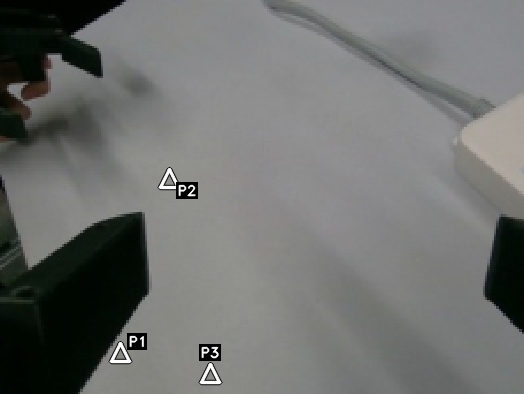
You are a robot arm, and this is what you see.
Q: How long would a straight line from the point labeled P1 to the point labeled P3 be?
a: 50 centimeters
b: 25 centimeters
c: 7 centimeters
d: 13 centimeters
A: c
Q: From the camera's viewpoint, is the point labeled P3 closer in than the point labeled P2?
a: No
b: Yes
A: b
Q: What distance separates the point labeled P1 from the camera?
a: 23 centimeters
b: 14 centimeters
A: a
